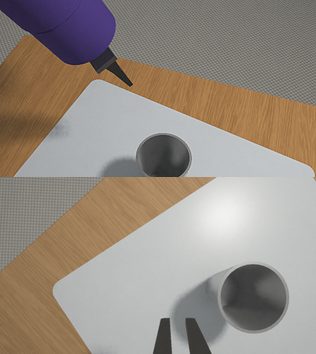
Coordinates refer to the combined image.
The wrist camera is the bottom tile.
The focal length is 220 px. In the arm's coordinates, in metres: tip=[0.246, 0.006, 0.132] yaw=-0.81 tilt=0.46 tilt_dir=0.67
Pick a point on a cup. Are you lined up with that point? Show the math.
Cup: pixel (249, 296)
Where the gripper would land: (164, 294)
Error right in the picture ≈ 0.108 m
Error up in the picture ≈ -0.001 m
Picture right, in the arm's axes = (cos(yaw), sin(yaw)) = (cos(-0.81), sin(-0.81)) = (0.689, -0.724)
Picture up, in the arm's axes = (-sin(yaw), cos(yaw)) = (0.724, 0.689)
Move = error right × picture right + error up × picture up = 0.108 × (0.689, -0.724) + (-0.001) × (0.724, 0.689) = (0.074, -0.079) m
Goal = tip + move = (0.246, 0.006) + (0.074, -0.079) = (0.320, -0.073) m
Length of the move = √(0.074² + (-0.079)²) = 0.108 m
Lined up (within 0.02 m)? 0.108 ≥ 0.02, so no
